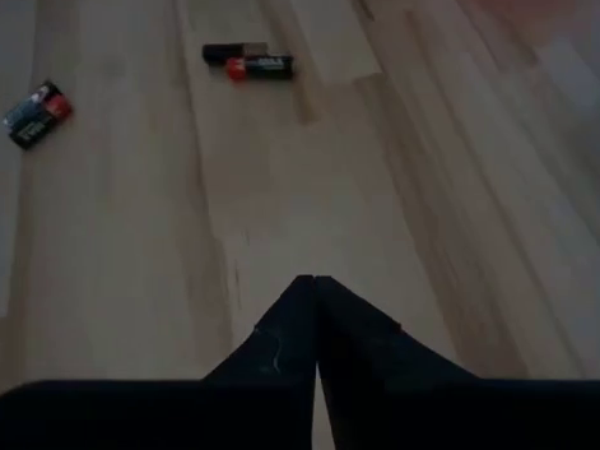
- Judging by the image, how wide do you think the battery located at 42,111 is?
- Somewhere near 31 millimeters.
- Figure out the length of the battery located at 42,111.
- About 50 millimeters.
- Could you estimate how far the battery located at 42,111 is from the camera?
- About 312 millimeters.
